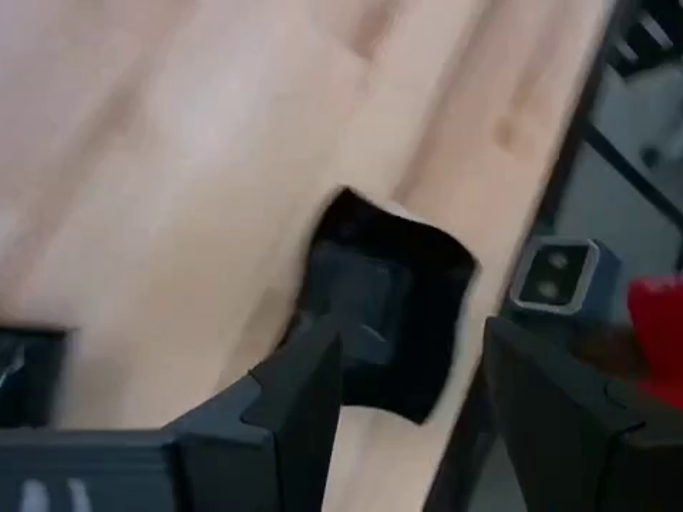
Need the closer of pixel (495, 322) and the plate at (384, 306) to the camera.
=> Pixel (495, 322).
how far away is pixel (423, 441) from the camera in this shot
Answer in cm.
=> Roughly 25.2 cm.
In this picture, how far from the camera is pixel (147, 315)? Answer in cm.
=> Roughly 19.9 cm.
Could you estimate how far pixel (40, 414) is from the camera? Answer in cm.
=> Roughly 17.1 cm.
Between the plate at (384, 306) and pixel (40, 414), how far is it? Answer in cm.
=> Roughly 14.7 cm.
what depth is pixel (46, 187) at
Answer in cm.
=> Roughly 18.6 cm.
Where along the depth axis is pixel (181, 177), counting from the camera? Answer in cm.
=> Roughly 20.6 cm.
